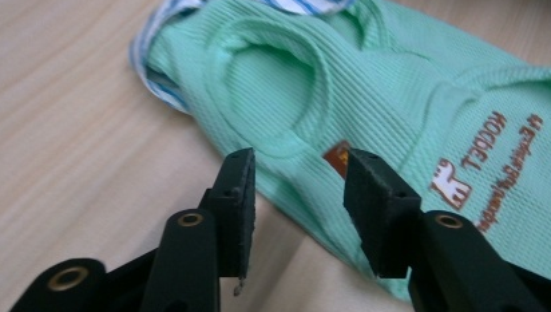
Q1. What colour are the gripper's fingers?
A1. Black

Q2. Depth reading at the spot at pixel [207, 18]?
A2. ~16.0 centimetres

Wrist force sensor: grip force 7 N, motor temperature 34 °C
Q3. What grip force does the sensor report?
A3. 7 N

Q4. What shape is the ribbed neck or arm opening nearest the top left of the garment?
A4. It is roughly round, like an oval.

Q5. Which one is less deep in the scene, the green cloth at [393, 87] or the spot at pixel [278, 232]?
A5. The spot at pixel [278, 232]

Q6. I'm trying to tell which is farther from the camera, the spot at pixel [31, 182] or the spot at pixel [237, 16].
A6. The spot at pixel [237, 16]

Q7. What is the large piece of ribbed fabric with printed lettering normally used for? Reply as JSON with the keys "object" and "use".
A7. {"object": "garment", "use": "being worn as clothing"}

